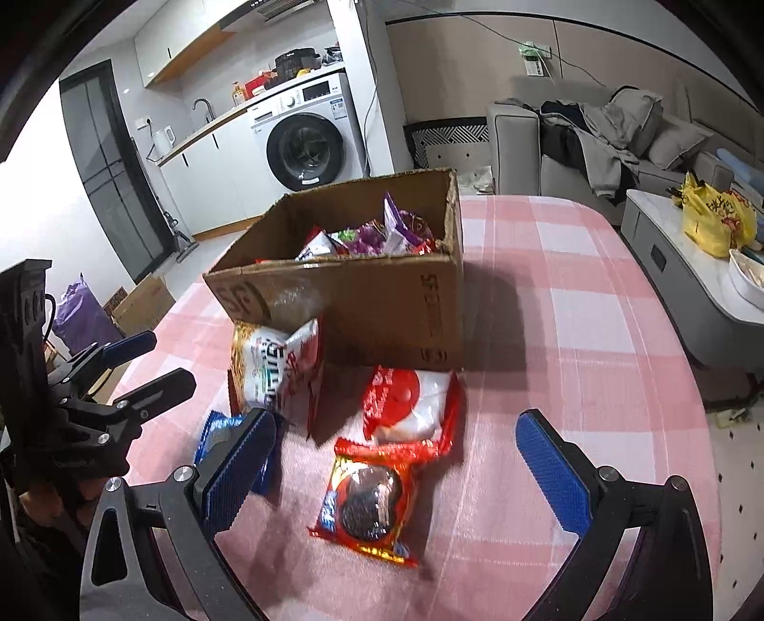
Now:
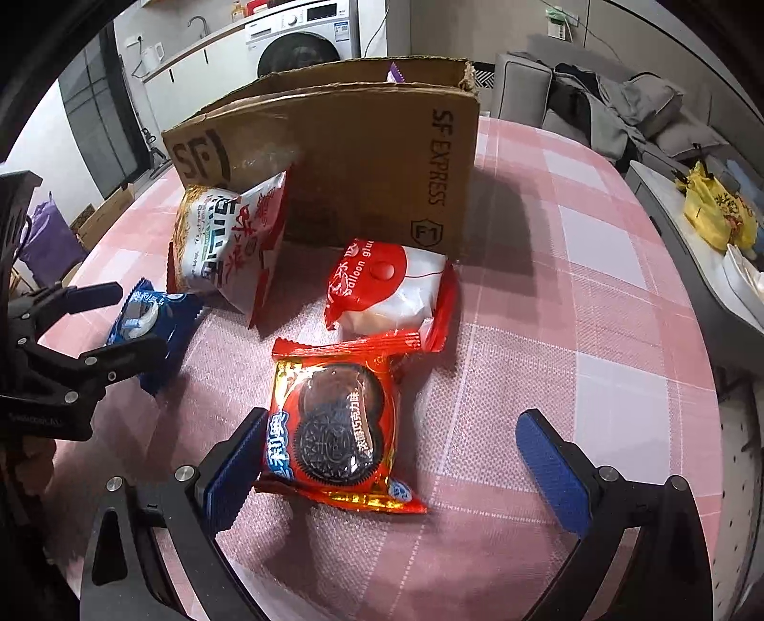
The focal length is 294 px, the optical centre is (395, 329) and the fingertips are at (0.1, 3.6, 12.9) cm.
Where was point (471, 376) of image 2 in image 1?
[474, 464]
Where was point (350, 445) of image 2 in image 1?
[374, 517]
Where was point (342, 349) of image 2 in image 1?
[379, 451]
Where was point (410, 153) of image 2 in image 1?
[409, 304]
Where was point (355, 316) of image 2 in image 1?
[385, 430]
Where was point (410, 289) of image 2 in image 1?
[423, 408]
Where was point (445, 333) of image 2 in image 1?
[452, 437]
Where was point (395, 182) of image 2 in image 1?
[403, 324]
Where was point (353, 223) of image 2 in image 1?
[375, 351]
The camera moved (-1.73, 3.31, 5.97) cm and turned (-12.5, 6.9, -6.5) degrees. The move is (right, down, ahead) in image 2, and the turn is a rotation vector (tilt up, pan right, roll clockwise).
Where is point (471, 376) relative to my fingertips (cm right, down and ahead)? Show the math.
Match in image 1: (474, 464)
Lens distortion: too large to triangulate
Estimated depth ~ 15.9 cm
Right of the camera = (x - centre x) * depth / focal length = (471 - 395) * 15.9 / 294 = 4.1 cm
Down from the camera = (y - centre y) * depth / focal length = (376 - 329) * 15.9 / 294 = 2.5 cm
Offset = (right, down, depth) - fingertips = (4.1, 2.5, 15.9) - (0.1, 3.6, 12.9) = (4.0, -1.1, 3.0) cm
Is that point where the fingertips would close? no
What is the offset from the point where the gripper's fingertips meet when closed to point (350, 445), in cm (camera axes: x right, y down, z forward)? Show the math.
Match in image 1: (374, 517)
Lens distortion: too large to triangulate
Estimated depth ~ 10.8 cm
Right of the camera ~ -1.8 cm
Down from the camera ~ 4.5 cm
Offset = (right, down, depth) - fingertips = (-1.8, 4.5, 10.8) - (0.1, 3.6, 12.9) = (-1.9, 0.9, -2.1) cm
Is that point where the fingertips would close? yes
